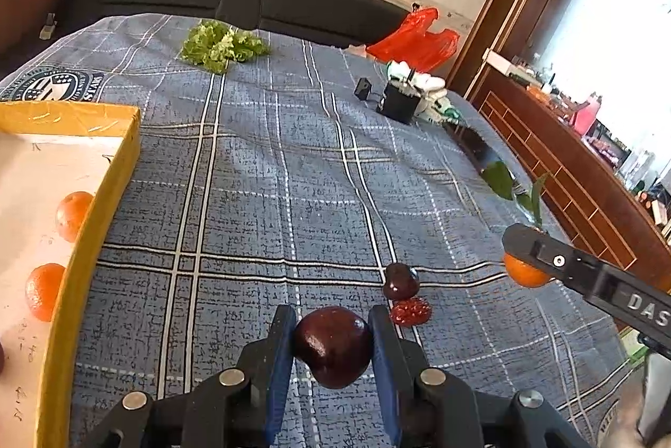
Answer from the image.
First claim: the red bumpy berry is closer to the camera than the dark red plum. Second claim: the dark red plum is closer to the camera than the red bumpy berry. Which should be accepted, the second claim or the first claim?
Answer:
the second claim
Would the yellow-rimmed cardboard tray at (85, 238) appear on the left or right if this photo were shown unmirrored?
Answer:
left
